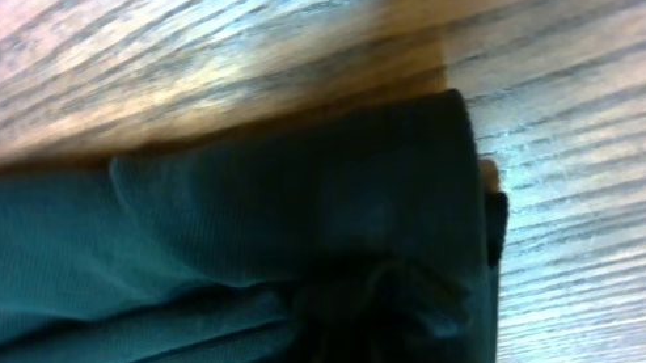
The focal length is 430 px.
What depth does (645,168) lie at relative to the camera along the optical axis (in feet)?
0.30

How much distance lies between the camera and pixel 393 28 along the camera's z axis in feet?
0.27

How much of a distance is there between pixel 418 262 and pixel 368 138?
0.104 ft

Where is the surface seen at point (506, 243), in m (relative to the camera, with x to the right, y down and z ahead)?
(0.048, 0.016, 0.107)

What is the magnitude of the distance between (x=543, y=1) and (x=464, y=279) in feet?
0.20

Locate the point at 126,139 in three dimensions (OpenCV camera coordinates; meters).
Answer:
(-0.047, -0.010, 0.105)

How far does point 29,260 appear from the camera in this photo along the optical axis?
0.12 metres

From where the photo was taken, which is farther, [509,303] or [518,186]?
[509,303]

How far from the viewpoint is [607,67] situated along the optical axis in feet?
0.26

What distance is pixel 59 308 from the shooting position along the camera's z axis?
0.403ft

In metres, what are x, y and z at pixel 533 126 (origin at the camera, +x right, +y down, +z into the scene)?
(0.045, -0.012, 0.088)

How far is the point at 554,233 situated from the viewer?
10.4 cm

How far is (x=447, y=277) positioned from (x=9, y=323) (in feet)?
0.43

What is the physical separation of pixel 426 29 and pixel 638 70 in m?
0.04

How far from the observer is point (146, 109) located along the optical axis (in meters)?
0.10

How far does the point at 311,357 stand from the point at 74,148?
0.260ft

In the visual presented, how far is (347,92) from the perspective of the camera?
0.295ft

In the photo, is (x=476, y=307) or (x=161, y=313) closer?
(x=476, y=307)

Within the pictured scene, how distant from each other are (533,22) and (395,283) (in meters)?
0.06

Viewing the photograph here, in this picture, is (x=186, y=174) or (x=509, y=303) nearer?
(x=186, y=174)

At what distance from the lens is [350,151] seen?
0.09 m
